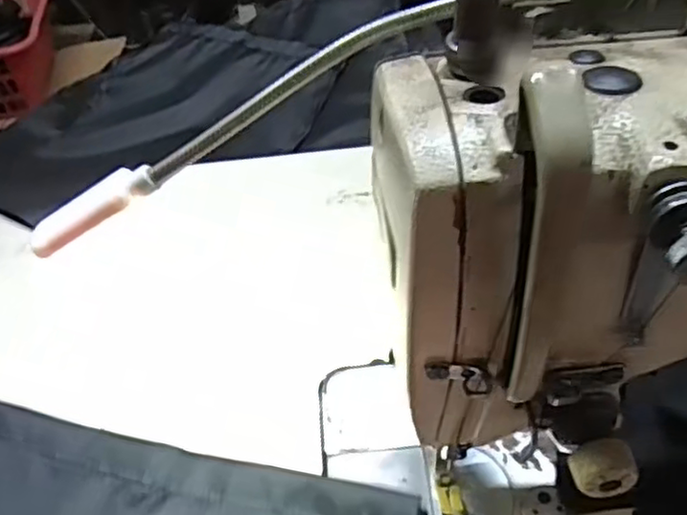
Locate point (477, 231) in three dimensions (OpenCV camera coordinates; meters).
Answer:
(0.036, -0.007, 0.183)

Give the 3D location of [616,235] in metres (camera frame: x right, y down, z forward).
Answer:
(0.074, -0.006, 0.182)

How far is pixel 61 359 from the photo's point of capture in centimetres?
52.9

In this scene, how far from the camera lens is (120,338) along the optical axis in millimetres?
561

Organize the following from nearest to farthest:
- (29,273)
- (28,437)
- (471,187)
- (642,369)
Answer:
(471,187) → (642,369) → (28,437) → (29,273)

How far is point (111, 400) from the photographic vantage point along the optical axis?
0.537 metres

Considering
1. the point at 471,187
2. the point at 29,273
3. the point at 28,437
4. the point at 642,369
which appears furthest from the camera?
the point at 29,273

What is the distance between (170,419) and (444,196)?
44.1cm

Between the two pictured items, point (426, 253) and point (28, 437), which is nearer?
point (426, 253)

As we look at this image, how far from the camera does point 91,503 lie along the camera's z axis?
0.361 metres

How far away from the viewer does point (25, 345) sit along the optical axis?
51.7 centimetres

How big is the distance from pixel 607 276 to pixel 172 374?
449 mm

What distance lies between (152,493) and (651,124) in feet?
1.011

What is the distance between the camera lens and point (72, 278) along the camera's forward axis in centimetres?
56.1

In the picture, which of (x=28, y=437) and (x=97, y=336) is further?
(x=97, y=336)

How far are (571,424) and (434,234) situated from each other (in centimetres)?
9.5

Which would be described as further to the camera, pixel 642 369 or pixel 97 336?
pixel 97 336

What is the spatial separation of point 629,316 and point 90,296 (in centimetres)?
47.3

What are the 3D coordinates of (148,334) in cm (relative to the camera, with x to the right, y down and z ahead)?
(-16.8, 6.8, 57.5)

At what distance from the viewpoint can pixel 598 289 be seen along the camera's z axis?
0.630ft

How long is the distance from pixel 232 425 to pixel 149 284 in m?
0.147

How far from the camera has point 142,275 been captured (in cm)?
60.3

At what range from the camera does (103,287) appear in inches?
22.57
